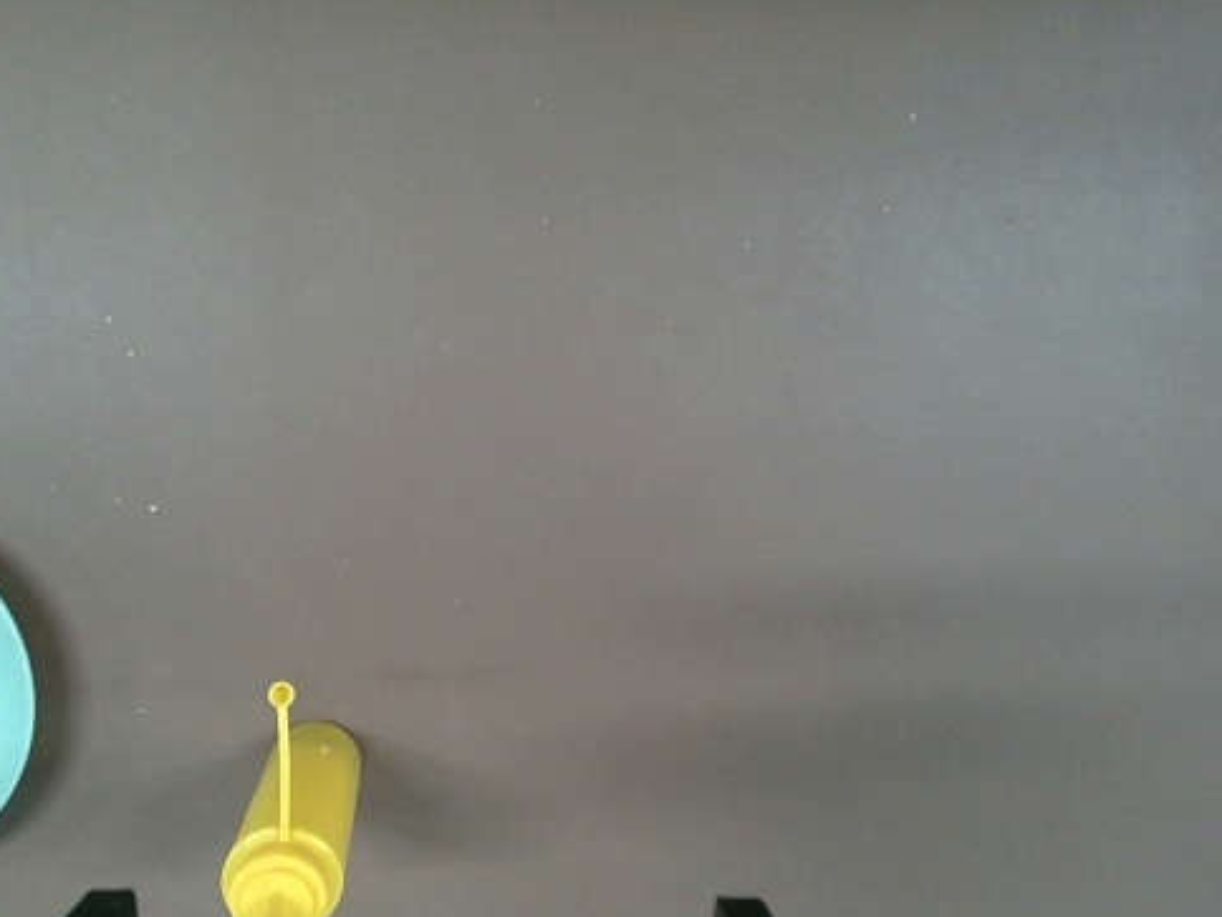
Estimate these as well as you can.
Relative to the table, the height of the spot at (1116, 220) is 0.0in.
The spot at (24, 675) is 0.7in above the table.
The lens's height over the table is 19.7in.
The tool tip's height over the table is 13.6in.
